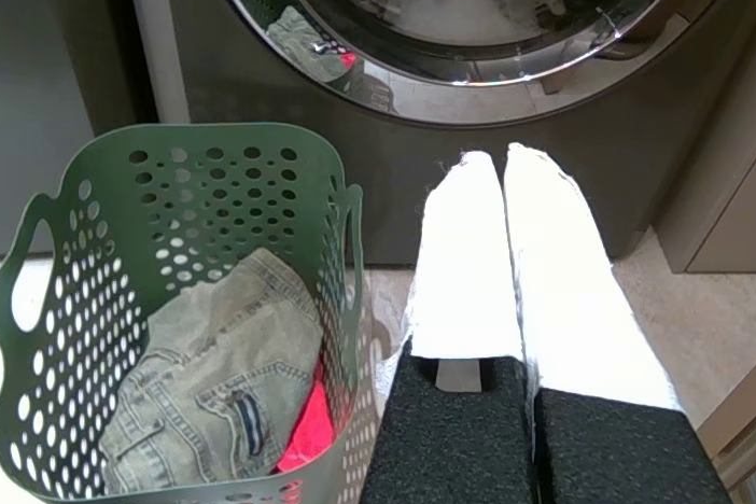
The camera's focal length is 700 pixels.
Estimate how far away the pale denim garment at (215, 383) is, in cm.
81.0
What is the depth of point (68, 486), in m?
0.63
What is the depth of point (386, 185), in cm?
93.5
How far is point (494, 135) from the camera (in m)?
0.88
